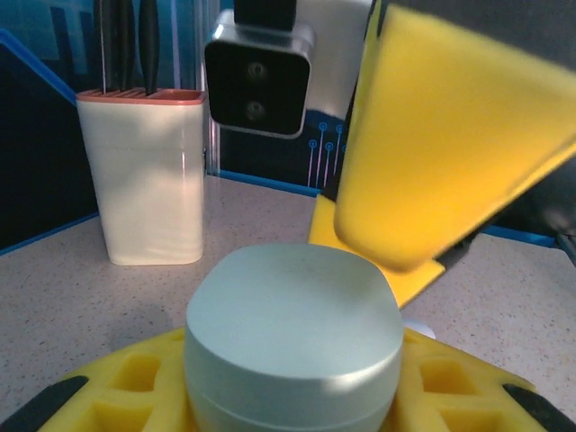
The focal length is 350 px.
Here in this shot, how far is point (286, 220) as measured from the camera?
591 mm

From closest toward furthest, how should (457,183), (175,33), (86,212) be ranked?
(457,183) → (86,212) → (175,33)

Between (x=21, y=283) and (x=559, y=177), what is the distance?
0.798 meters

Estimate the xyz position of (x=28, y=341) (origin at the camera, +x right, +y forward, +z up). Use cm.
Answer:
(-23.6, 31.5, -11.5)

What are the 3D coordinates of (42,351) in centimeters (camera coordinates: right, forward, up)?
(-21.6, 30.5, -12.0)

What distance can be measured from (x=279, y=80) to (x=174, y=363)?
0.111m

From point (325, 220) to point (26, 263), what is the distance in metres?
0.448

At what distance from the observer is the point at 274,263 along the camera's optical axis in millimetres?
73

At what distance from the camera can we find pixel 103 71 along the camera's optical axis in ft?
1.269

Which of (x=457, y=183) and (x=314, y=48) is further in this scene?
(x=314, y=48)

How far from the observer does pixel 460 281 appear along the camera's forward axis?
0.455 metres

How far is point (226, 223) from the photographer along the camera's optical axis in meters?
0.568

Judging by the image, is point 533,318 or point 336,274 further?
point 533,318

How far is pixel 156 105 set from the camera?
1.175 feet

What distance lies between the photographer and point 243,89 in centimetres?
14.4

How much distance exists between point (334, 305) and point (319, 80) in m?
0.109

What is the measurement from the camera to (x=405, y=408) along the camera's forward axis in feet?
0.175
